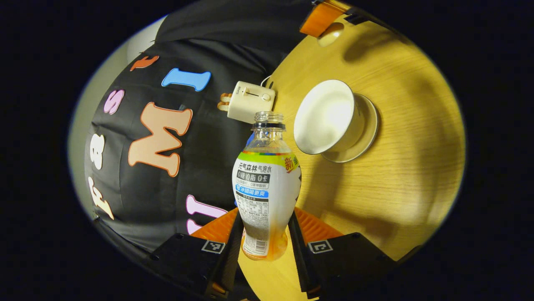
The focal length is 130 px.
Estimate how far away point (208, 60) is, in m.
0.574
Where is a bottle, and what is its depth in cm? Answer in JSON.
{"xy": [265, 172], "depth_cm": 8.5}
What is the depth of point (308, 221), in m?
0.100
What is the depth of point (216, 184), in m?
0.570
